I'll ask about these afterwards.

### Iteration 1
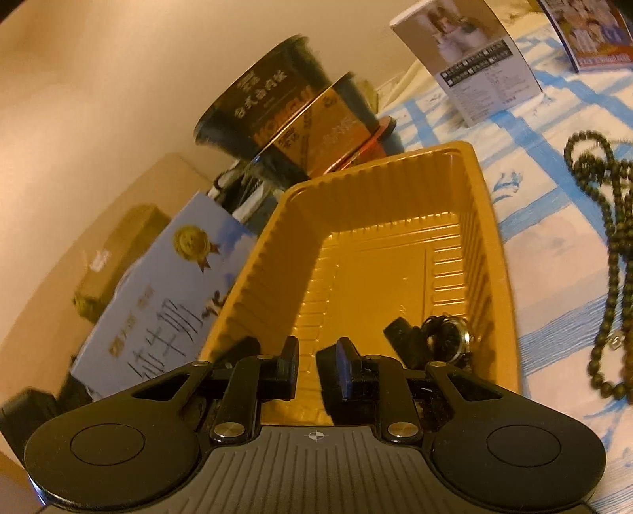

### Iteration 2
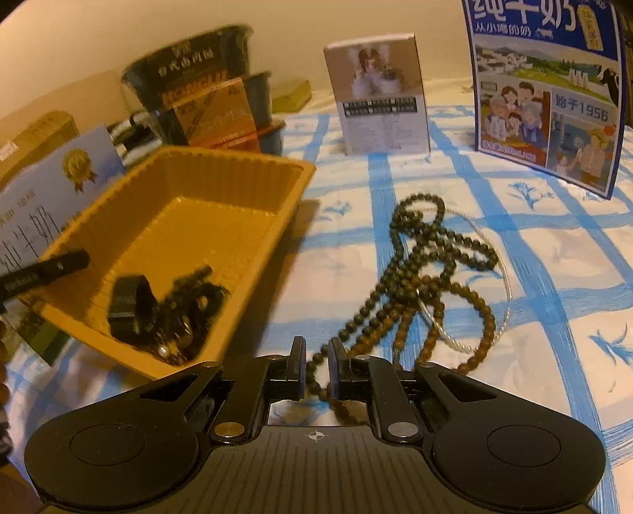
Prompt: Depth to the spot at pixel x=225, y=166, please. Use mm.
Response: approximately 330mm

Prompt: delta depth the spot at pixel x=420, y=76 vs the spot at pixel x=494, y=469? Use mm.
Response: approximately 284mm

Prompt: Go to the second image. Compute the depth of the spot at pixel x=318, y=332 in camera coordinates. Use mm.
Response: approximately 208mm

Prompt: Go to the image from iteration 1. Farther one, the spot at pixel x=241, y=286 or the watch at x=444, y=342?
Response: the spot at pixel x=241, y=286

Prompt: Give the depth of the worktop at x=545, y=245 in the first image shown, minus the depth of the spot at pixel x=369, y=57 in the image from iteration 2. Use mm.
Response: -156mm

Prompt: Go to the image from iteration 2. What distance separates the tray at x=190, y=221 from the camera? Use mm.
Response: approximately 331mm

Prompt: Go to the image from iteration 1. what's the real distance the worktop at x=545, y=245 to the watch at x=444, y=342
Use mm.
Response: approximately 108mm

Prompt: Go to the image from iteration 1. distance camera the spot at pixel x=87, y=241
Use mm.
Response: approximately 864mm

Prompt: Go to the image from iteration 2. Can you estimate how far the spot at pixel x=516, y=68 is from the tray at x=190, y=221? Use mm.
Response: approximately 466mm

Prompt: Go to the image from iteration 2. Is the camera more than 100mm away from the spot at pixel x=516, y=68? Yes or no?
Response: yes

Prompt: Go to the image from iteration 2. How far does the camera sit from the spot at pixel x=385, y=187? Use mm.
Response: approximately 340mm

